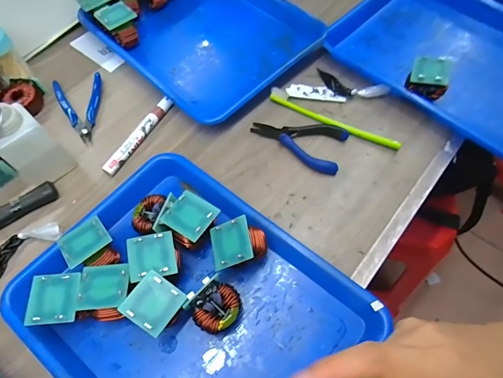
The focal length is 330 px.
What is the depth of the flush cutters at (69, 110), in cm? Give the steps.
Opposite edges: (98, 72), (86, 143)
Real span across the line of sight ~ 10.1 cm
Apparent span = sqrt((98 - 86)**2 + (143 - 72)**2) = 72 px
Distance from the camera = focal length * real span / apparent span = 330 * 10.1 / 72 = 46.3 cm
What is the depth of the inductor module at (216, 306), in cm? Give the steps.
Opposite edges: (196, 325), (234, 287)
Real span across the line of sight ~ 5.3 cm
Apparent span = sqrt((234 - 196)**2 + (325 - 287)**2) = 54 px
Distance from the camera = focal length * real span / apparent span = 330 * 5.3 / 54 = 32.4 cm
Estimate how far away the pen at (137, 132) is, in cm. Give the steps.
Opposite edges: (170, 99), (106, 173)
Real span across the line of sight ~ 13.0 cm
Apparent span = sqrt((170 - 106)**2 + (173 - 99)**2) = 98 px
Distance from the camera = focal length * real span / apparent span = 330 * 13.0 / 98 = 43.8 cm
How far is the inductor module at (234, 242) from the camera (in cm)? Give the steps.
Opposite edges: (212, 250), (262, 231)
Real span across the line of sight ~ 5.7 cm
Apparent span = sqrt((262 - 212)**2 + (250 - 231)**2) = 53 px
Distance from the camera = focal length * real span / apparent span = 330 * 5.7 / 53 = 35.5 cm
